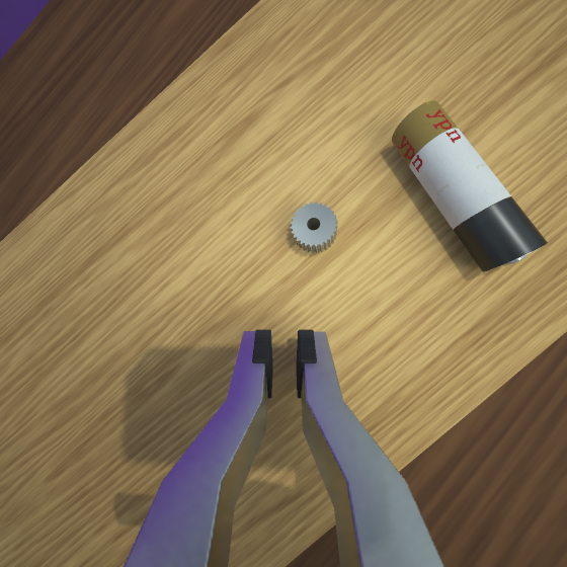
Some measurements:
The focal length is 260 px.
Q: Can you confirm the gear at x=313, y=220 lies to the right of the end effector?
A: Yes
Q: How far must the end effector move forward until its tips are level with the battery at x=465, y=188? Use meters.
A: 0.032 meters
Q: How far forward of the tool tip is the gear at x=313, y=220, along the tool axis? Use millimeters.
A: 44 millimeters
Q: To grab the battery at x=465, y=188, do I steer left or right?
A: Right
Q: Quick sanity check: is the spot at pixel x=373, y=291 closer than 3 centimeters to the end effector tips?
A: No
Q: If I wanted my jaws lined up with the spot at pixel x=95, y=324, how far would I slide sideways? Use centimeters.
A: Left 10.2 centimeters
